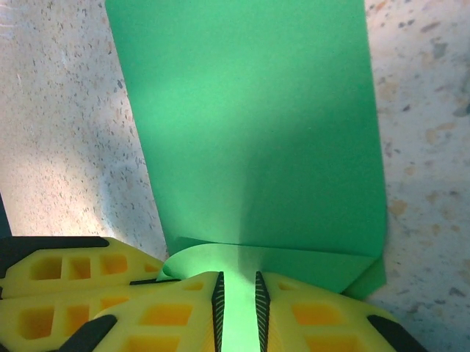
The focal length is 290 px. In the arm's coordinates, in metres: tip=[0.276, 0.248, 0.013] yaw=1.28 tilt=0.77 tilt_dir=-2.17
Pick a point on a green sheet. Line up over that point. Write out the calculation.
Green sheet: pixel (250, 92)
Going straight down, the gripper lands at: (251, 278)
Gap right in the picture ≈ 0.000 m
Gap up in the picture ≈ 0.060 m
Picture right, in the arm's axes = (cos(yaw), sin(yaw)) = (cos(1.28), sin(1.28)) = (0.287, 0.958)
Picture up, in the arm's axes = (-sin(yaw), cos(yaw)) = (-0.958, 0.287)
Move = gap right × picture right + gap up × picture up = 0.000 × (0.287, 0.958) + 0.060 × (-0.958, 0.287) = (-0.057, 0.017) m
New position = tip + move = (0.276, 0.248) + (-0.057, 0.017) = (0.219, 0.265) m
Distance to move = √((-0.057)² + 0.017²) = 0.059 m
Lined up to begin with (within 0.02 m)? 0.059 ≥ 0.02, so no
